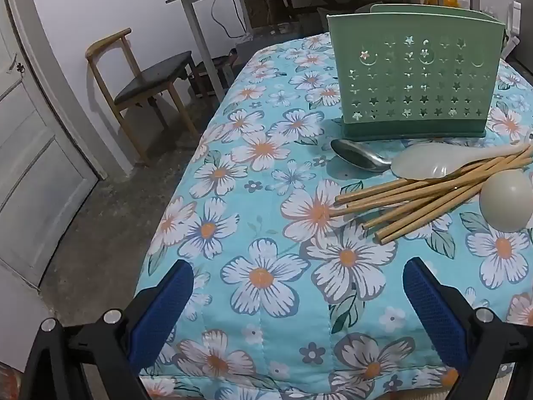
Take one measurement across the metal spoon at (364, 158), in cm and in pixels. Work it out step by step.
Actual span ≈ 6.2 cm
Edge pixels: (332, 140), (386, 170)
Span in pixels = √((386 − 332)² + (170 − 140)²) = 62 px
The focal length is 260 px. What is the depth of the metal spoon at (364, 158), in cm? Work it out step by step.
Depth = focal length × actual span / span in pixels = 260 × 6.2 / 62 = 26.0 cm
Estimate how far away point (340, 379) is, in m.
0.156
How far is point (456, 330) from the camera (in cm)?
6.1
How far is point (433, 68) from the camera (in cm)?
21.9
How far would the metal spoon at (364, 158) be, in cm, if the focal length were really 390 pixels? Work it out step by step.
Depth = focal length × actual span / span in pixels = 390 × 6.2 / 62 = 39.0 cm
